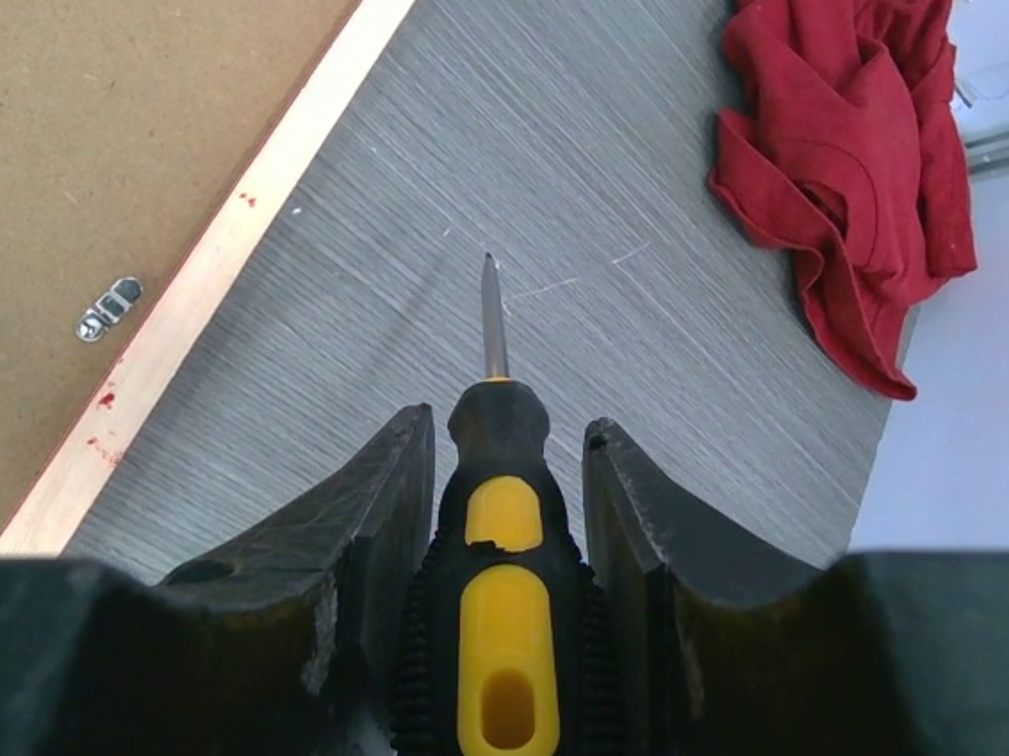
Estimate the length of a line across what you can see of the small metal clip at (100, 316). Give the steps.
Real size ~ 2.4 cm
Endpoints: (79, 338), (136, 281)
Apparent size = sqrt((136 - 79)**2 + (338 - 281)**2) = 81 px
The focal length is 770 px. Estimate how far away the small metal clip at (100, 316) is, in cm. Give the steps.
Depth = focal length * real size / apparent size = 770 * 2.4 / 81 = 22.8 cm
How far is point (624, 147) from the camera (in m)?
0.380
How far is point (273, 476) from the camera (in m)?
0.265
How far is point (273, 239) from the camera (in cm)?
27.3
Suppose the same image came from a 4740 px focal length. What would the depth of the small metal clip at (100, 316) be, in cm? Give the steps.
Depth = focal length * real size / apparent size = 4740 * 2.4 / 81 = 140.4 cm
